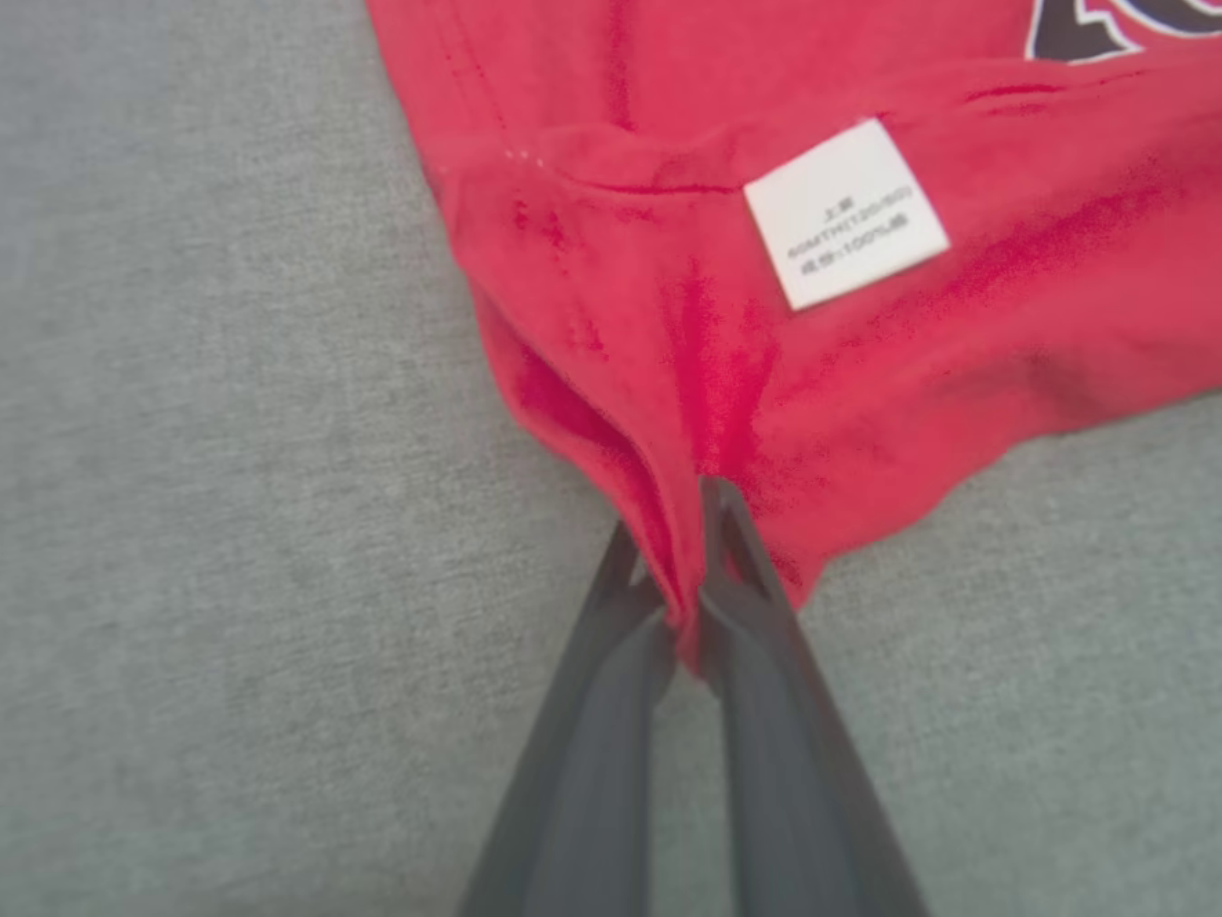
For the white tag located at (848, 211), the width is 3.0 cm.
